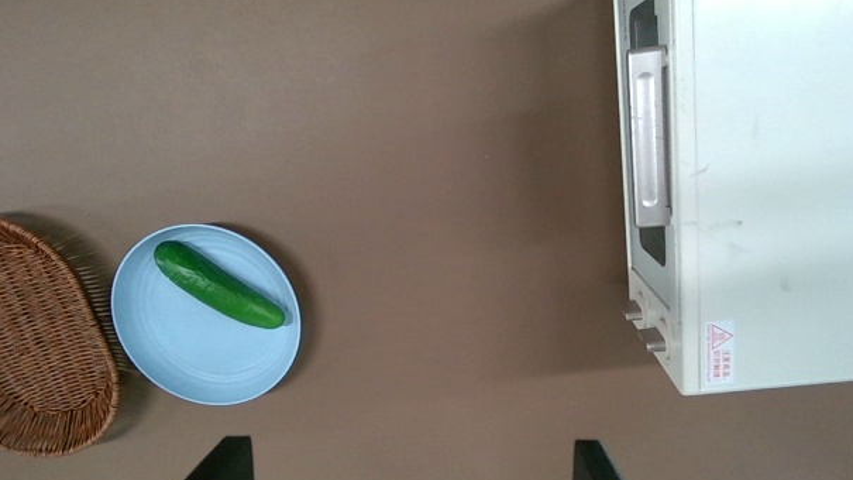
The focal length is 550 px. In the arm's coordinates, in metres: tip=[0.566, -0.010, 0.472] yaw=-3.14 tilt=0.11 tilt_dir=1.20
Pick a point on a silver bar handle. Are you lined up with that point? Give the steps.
Silver bar handle: at (643, 61)
Where the gripper would land: (467, 203)
Gap right in the image ≈ 0.135 m
Gap up in the image ≈ 0.129 m
Image right, in the arm's axes = (cos(yaw), sin(yaw)) = (cos(-3.14), sin(-3.14)) = (-1.000, -0.002)
Image up, in the arm's axes = (-sin(yaw), cos(yaw)) = (0.002, -1.000)
Move = gap right × image right + gap up × image up = 0.135 × (-1.000, -0.002) + 0.129 × (0.002, -1.000) = (-0.135, -0.129) m
Target = tip + move = (0.566, -0.010) + (-0.135, -0.129) = (0.431, -0.139) m
Length of the move = √((-0.135)² + (-0.129)²) = 0.187 m
Lined up (within 0.02 m)? 0.187 ≥ 0.02, so no
